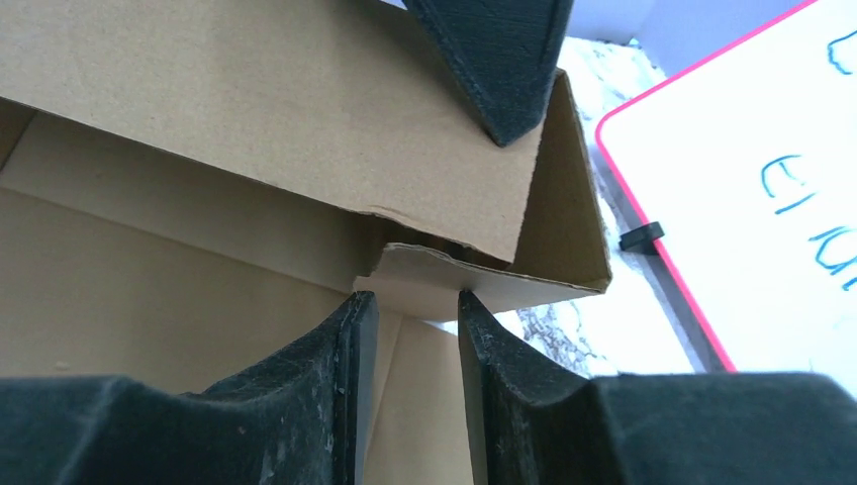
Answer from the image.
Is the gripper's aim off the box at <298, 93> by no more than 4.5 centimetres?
no
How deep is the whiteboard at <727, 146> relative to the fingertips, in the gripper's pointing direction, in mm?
200 millimetres.
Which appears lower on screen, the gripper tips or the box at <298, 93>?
In the frame, the gripper tips appear lower than the box at <298, 93>.
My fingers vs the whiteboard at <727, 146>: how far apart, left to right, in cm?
From here, 24.0 centimetres right.
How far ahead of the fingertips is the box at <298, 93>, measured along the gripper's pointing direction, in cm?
Roughly 2.0 centimetres ahead of the tips.
